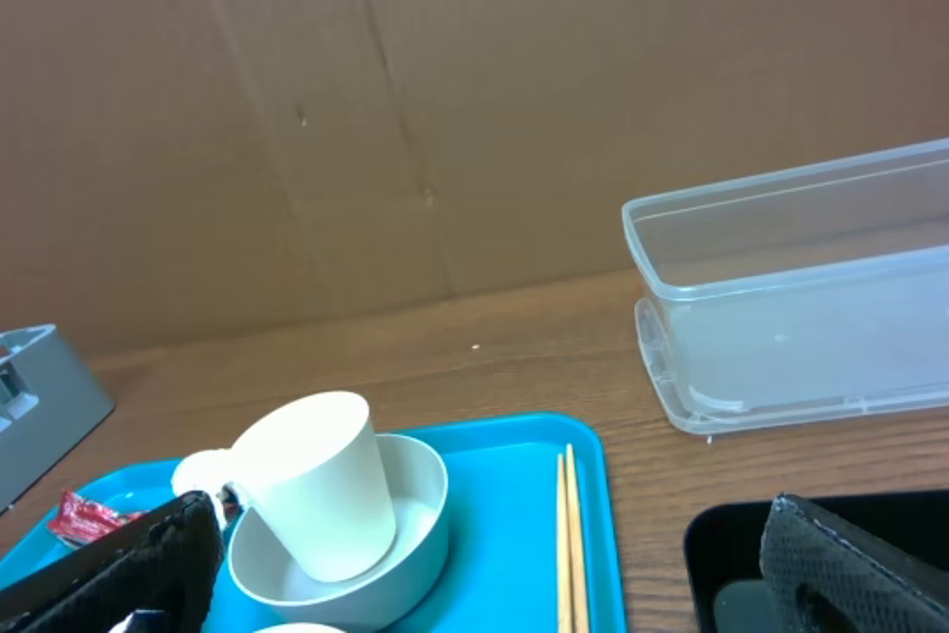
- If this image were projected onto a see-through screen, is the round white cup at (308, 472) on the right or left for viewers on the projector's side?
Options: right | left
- left
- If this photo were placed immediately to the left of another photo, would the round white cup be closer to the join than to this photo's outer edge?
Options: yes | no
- no
